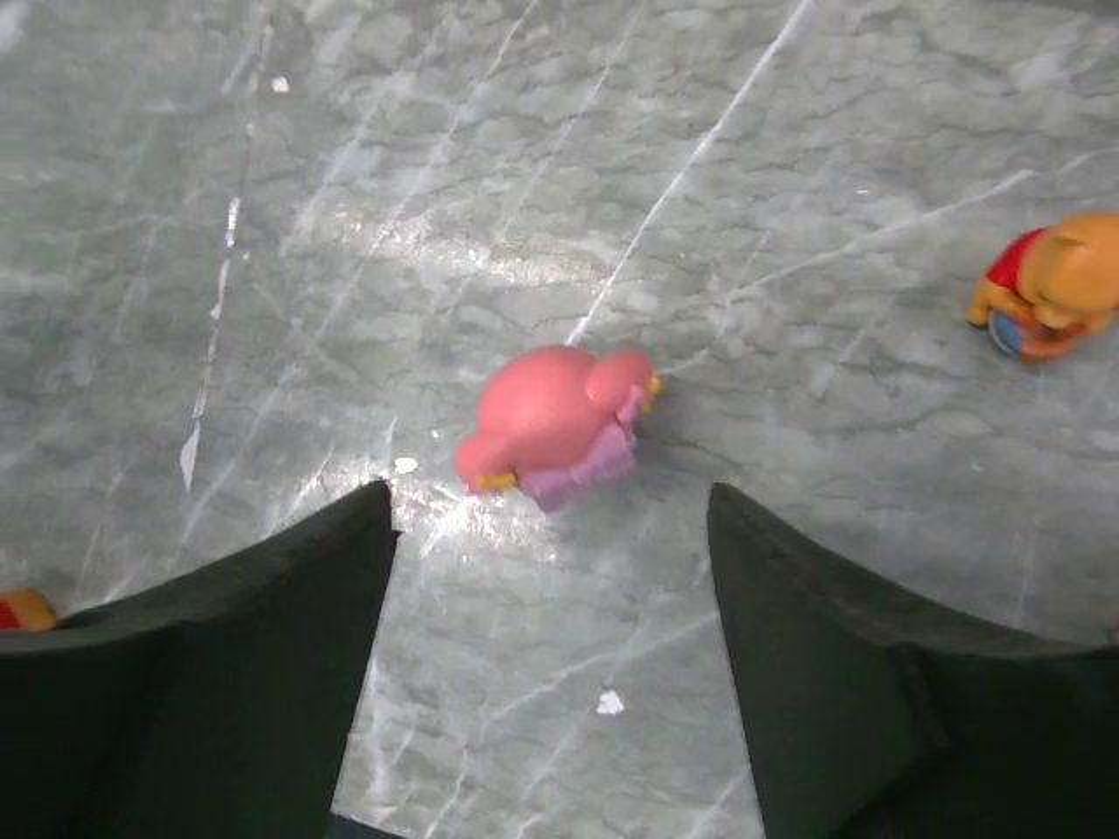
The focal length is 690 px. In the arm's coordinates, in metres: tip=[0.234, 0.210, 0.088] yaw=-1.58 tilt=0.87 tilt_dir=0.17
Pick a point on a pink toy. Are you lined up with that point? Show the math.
Pink toy: pixel (556, 409)
Going straight down, the gripper lands at: (578, 485)
Offset right in the picture ≈ -0.004 m
Offset up in the picture ≈ 0.019 m
Picture right, in the arm's axes = (cos(yaw), sin(yaw)) = (cos(-1.58), sin(-1.58)) = (-0.009, -1.000)
Picture up, in the arm's axes = (-sin(yaw), cos(yaw)) = (1.000, -0.009)
Move = offset right × picture right + offset up × picture up = -0.004 × (-0.009, -1.000) + 0.019 × (1.000, -0.009) = (0.019, 0.004) m
Target = tip + move = (0.234, 0.210) + (0.019, 0.004) = (0.253, 0.214) m
Distance to move = √(0.019² + 0.004²) = 0.019 m
Lined up (within 0.02 m)? 0.019 < 0.02, so yes
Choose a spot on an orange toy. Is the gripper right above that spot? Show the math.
Orange toy: pixel (1046, 296)
Going straight down, the gripper lands at: (578, 485)
Offset right in the picture ≈ 0.114 m
Offset up in the picture ≈ 0.046 m
Picture right, in the arm's axes = (cos(yaw), sin(yaw)) = (cos(-1.58), sin(-1.58)) = (-0.009, -1.000)
Picture up, in the arm's axes = (-sin(yaw), cos(yaw)) = (1.000, -0.009)
Move = offset right × picture right + offset up × picture up = 0.114 × (-0.009, -1.000) + 0.046 × (1.000, -0.009) = (0.045, -0.114) m
Target = tip + move = (0.234, 0.210) + (0.045, -0.114) = (0.279, 0.096) m
Distance to move = √(0.045² + (-0.114)²) = 0.123 m
Lined up (within 0.02 m)? 0.123 ≥ 0.02, so no
